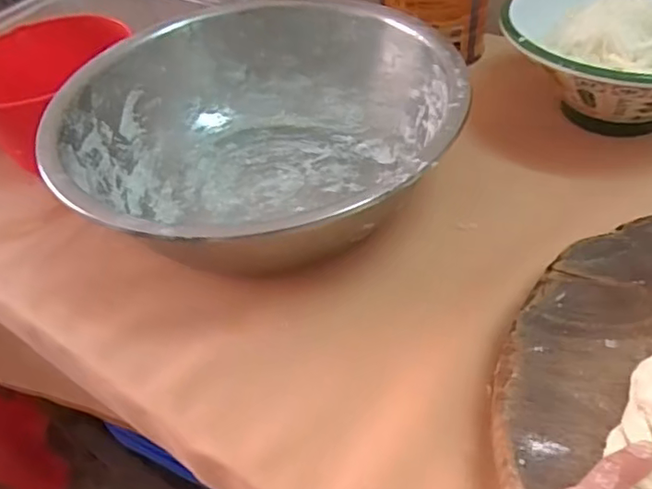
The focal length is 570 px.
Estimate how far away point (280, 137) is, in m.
0.47
